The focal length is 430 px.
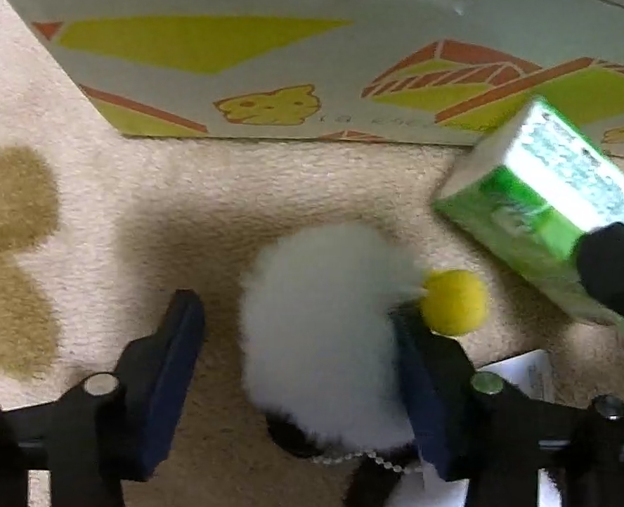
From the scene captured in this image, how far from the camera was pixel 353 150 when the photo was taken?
0.139 metres

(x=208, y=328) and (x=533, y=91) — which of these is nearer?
(x=533, y=91)

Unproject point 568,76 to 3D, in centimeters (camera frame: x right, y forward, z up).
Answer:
(6.2, 8.3, 3.9)

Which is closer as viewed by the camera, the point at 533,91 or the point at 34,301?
the point at 533,91

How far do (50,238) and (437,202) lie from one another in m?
0.126

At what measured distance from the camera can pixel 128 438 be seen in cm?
7.0

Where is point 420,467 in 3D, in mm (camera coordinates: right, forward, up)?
(36, 131, -73)

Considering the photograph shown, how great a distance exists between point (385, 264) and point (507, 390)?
49mm

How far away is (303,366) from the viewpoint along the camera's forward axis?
11.4 centimetres

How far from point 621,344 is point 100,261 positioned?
19.8cm

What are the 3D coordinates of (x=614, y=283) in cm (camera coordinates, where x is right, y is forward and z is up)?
(7.0, 8.3, -0.9)

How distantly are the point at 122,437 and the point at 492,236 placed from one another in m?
0.107

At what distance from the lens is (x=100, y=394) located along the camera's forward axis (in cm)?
7.6

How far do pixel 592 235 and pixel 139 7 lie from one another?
0.105 m

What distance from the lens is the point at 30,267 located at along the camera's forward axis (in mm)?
123

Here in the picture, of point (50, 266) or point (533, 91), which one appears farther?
point (50, 266)

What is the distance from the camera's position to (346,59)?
8.2 centimetres

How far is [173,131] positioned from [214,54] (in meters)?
0.051

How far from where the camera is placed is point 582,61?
76 millimetres

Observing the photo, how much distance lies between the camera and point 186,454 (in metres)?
0.123

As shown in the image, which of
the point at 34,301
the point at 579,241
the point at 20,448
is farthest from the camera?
the point at 34,301

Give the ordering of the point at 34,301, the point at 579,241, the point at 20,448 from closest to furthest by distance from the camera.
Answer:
the point at 20,448 → the point at 579,241 → the point at 34,301

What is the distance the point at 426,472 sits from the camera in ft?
0.430
